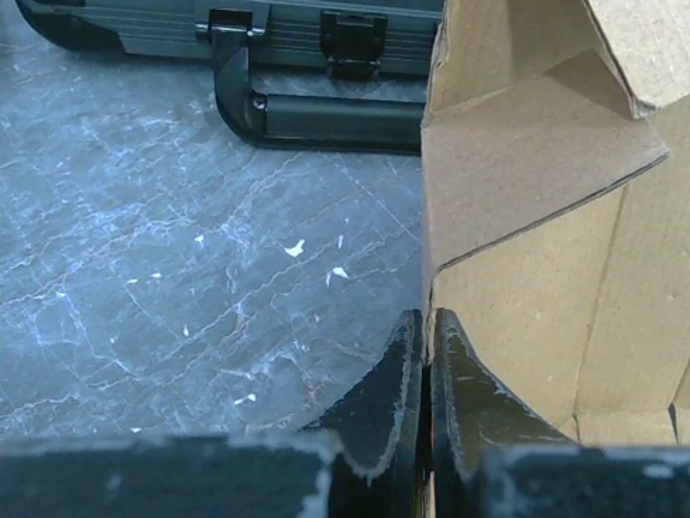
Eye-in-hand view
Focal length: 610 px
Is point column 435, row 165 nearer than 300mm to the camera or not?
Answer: yes
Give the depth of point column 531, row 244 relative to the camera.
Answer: about 181mm
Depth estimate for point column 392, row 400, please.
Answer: about 90mm
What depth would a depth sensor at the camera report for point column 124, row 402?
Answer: about 273mm
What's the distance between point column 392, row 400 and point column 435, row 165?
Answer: about 52mm
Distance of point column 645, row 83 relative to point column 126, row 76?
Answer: about 320mm
